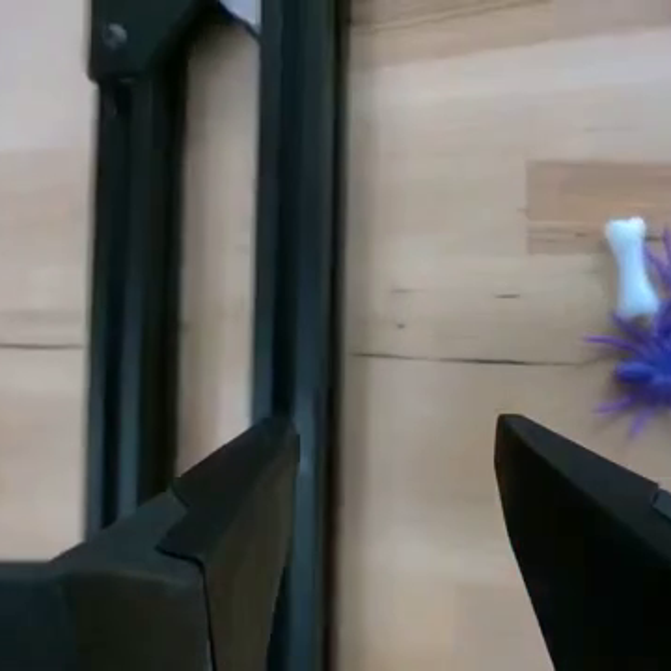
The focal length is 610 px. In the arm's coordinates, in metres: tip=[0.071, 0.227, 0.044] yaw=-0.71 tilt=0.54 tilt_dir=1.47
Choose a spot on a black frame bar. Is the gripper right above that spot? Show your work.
Black frame bar: at (289, 222)
Going straight down, the gripper lands at: (456, 427)
Offset right in the picture ≈ -0.042 m
Offset up in the picture ≈ 0.056 m
Picture right, in the arm's axes = (cos(yaw), sin(yaw)) = (cos(-0.71), sin(-0.71)) = (0.758, -0.652)
Picture up, in the arm's axes = (-sin(yaw), cos(yaw)) = (0.652, 0.758)
Move = offset right × picture right + offset up × picture up = -0.042 × (0.758, -0.652) + 0.056 × (0.652, 0.758) = (0.005, 0.070) m
Target = tip + move = (0.071, 0.227) + (0.005, 0.070) = (0.076, 0.297) m
Length of the move = √(0.005² + 0.070²) = 0.070 m
Lined up (within 0.02 m)? 0.070 ≥ 0.02, so no
